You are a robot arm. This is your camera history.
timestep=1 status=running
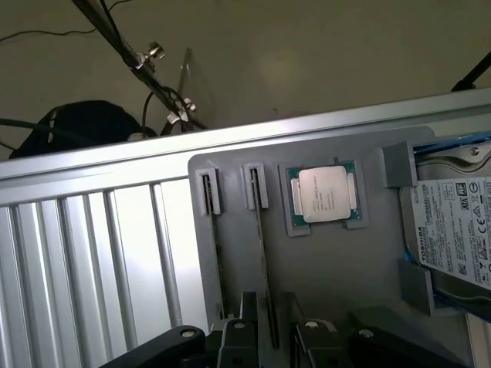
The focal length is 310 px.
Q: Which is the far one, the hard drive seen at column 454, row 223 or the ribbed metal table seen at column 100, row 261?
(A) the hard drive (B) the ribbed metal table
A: (B)
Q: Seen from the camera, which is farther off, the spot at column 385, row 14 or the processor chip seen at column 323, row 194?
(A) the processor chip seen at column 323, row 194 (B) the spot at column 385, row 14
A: (B)
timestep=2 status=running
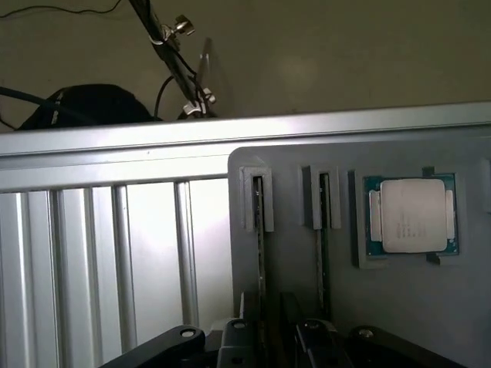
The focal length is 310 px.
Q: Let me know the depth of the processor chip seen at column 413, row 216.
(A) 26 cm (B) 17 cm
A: (B)
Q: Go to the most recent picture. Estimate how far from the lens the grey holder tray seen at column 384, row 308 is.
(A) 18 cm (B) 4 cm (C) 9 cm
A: (A)
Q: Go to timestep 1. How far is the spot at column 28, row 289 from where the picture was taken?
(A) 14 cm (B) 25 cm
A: (B)
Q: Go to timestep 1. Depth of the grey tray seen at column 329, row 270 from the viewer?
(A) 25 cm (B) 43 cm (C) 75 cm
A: (A)
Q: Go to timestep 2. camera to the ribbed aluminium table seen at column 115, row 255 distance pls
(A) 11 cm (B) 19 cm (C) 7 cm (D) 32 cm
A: (B)
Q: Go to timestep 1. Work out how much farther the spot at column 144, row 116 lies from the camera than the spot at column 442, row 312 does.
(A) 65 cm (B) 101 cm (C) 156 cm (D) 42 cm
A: (A)
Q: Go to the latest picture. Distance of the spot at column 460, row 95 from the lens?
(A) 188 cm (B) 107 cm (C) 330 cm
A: (B)
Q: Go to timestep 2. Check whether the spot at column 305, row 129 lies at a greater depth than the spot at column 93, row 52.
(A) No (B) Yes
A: (A)
